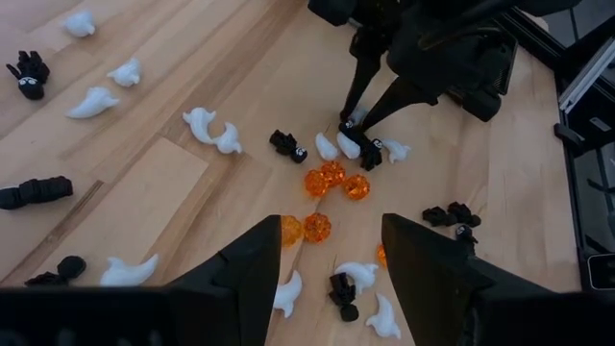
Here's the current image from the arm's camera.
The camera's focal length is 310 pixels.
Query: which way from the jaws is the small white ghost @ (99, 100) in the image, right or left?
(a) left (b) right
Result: a
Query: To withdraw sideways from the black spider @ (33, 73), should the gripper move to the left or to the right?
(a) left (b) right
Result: b
